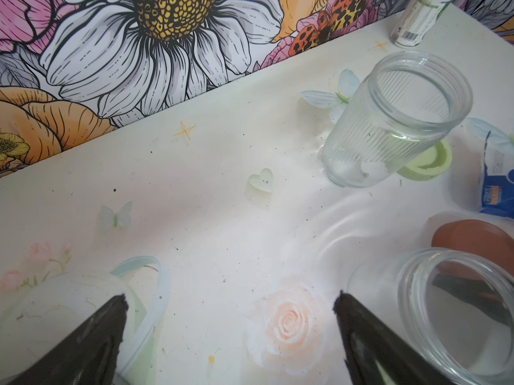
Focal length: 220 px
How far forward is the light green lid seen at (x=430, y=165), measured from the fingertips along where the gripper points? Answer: 20.8 cm
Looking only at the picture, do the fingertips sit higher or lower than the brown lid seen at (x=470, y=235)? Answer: lower
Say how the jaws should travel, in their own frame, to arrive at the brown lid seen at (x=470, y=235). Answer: 26.8 cm to the right, 6.9 cm down, 13.2 cm forward
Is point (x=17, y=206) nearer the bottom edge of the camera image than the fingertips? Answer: no
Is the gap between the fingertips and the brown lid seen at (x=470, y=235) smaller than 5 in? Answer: no
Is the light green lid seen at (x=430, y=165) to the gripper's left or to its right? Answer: right
